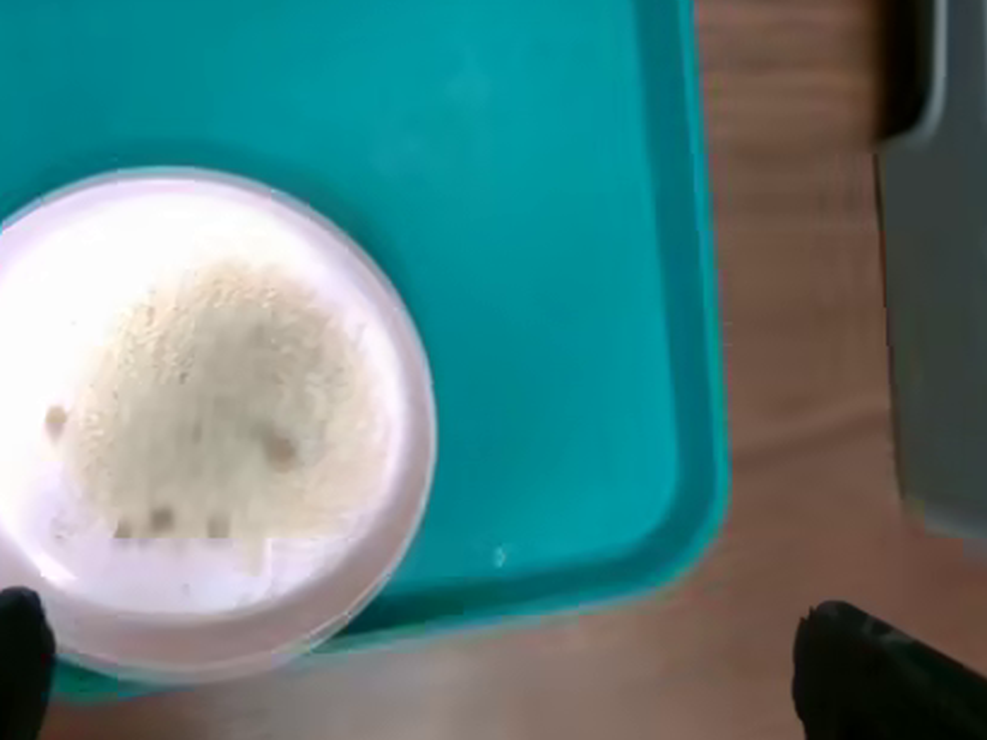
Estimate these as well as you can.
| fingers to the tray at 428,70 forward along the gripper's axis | 9.5 in |
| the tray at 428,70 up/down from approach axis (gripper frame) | up: 1.6 in |
